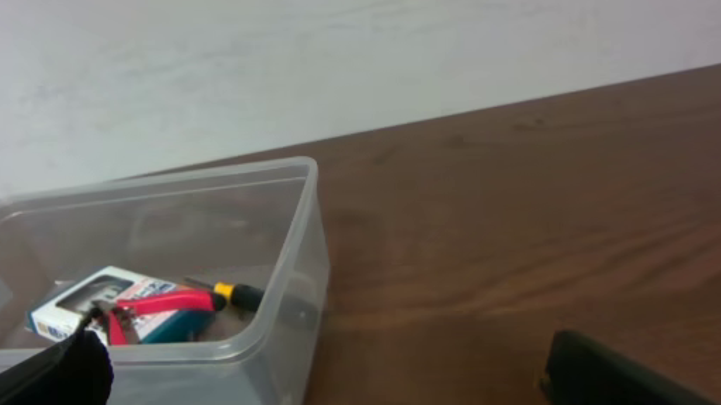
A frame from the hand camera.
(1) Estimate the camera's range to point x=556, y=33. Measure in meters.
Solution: The camera is 0.564 m from point x=556, y=33.
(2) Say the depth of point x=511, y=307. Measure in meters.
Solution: The depth is 0.320 m.
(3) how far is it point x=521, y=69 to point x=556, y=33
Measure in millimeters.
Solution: 55 mm or so.
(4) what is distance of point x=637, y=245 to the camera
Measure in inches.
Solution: Close to 13.7 in.
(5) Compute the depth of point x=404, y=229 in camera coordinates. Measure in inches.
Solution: 16.4 in or so.
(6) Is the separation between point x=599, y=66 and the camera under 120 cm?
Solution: Yes.
